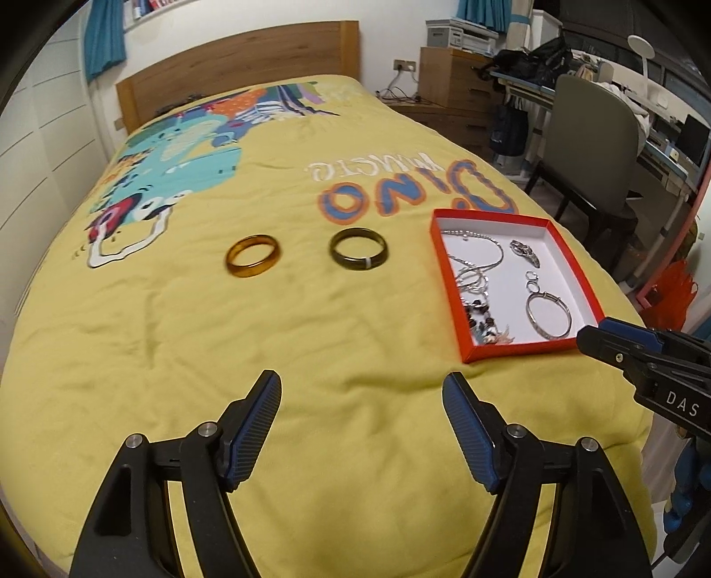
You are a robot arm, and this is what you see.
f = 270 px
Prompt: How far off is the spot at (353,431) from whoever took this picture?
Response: Maybe 20.9 cm.

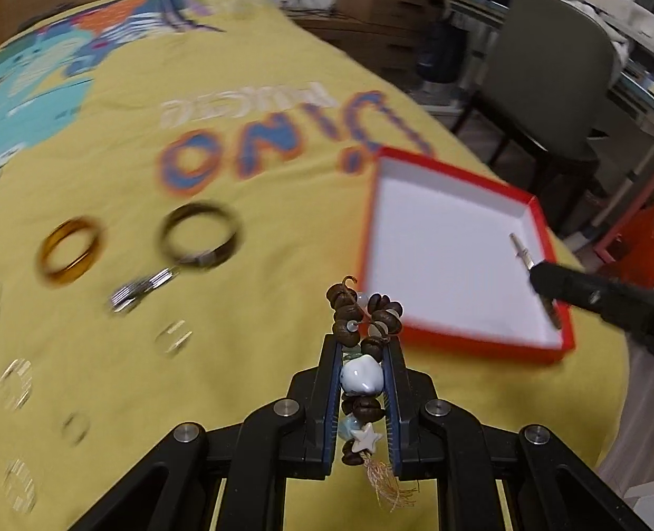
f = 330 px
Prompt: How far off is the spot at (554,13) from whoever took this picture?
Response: Maybe 50.9 cm.

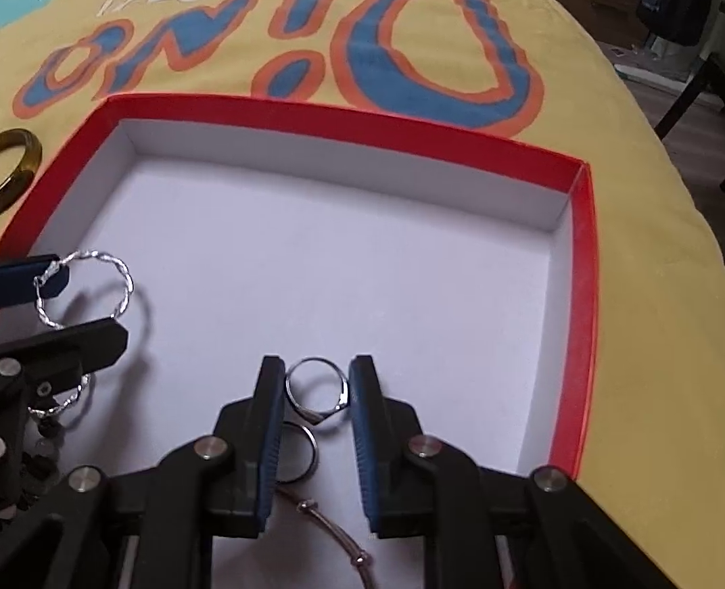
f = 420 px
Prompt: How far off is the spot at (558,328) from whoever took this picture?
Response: Maybe 12.3 cm.

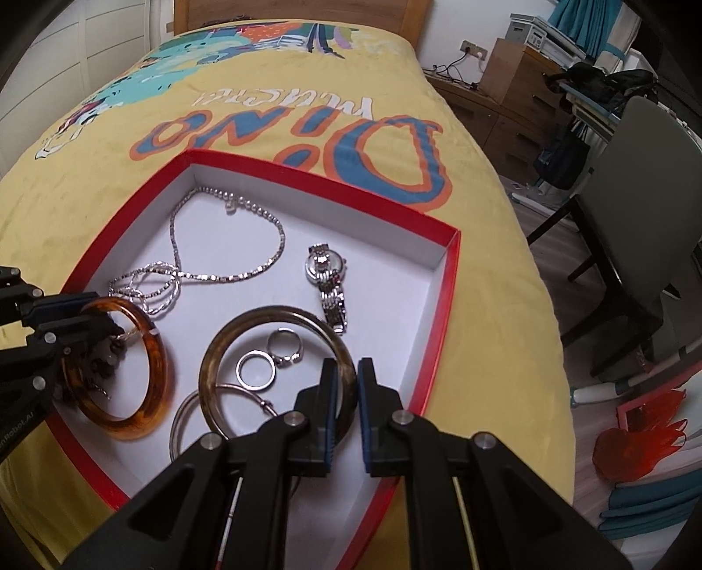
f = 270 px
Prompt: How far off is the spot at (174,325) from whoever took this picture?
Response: Maybe 13.2 cm.

